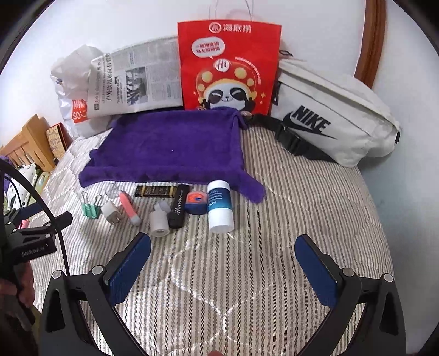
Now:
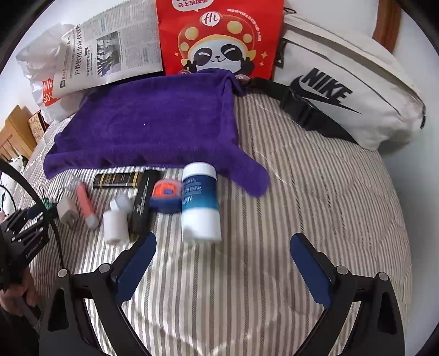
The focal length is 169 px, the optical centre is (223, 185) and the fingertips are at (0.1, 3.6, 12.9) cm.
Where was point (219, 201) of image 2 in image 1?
[232, 206]
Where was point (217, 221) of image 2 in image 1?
[231, 216]
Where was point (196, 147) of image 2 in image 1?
[213, 169]
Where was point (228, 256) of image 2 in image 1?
[238, 240]
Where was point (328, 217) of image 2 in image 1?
[308, 217]
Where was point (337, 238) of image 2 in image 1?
[315, 232]
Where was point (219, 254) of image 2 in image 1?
[232, 239]
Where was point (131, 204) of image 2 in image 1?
[169, 207]
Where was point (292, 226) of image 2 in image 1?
[281, 223]
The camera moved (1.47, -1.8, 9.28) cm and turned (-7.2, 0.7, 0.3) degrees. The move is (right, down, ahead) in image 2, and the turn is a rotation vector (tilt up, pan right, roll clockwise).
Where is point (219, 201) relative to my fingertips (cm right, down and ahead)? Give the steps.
In image 1: (232, 206)
Lens distortion: small
Without the rotation = (232, 206) rotated by (7.2, -0.7, -0.3) degrees = (230, 185)
Disparity in y = 185 - 201 = -16 px
Pixels from centre = 185 - 185 = 0 px
Depth = (focal length * move down - pixels from centre * move ahead) / disparity = (169 * (-1.8) - 0 * 9.28) / (-16) = (-304.2 - 0) / (-16) = -304.2 / (-16) = 19.0 cm
Right of the camera = (x - centre x) * depth / focal length = (219 - 223) * 19.0 / 169 = -0.4 cm
Down from the camera = (y - centre y) * depth / focal length = (201 - 185) * 19.0 / 169 = 1.8 cm
Offset = (right, down, depth) - fingertips = (-0.4, 1.8, 19.0) - (0.1, 3.6, 12.9) = (-0.5, -1.8, 6.1) cm
Between the fingers? no
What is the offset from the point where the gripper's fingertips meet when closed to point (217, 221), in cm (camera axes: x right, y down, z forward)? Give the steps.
In image 1: (231, 216)
Lens distortion: small
Without the rotation = (231, 216) rotated by (7.2, -0.7, -0.3) degrees = (229, 194)
Disparity in y = 194 - 221 = -27 px
Pixels from centre = 194 - 185 = 9 px
Depth = (focal length * move down - pixels from centre * move ahead) / disparity = (169 * (-1.8) - 9 * 9.28) / (-27) = (-304.2 - 83.52) / (-27) = -387.72 / (-27) = 14.4 cm
Right of the camera = (x - centre x) * depth / focal length = (217 - 223) * 14.4 / 169 = -0.5 cm
Down from the camera = (y - centre y) * depth / focal length = (221 - 185) * 14.4 / 169 = 3.1 cm
Offset = (right, down, depth) - fingertips = (-0.5, 3.1, 14.4) - (0.1, 3.6, 12.9) = (-0.6, -0.5, 1.5) cm
Between the fingers? no
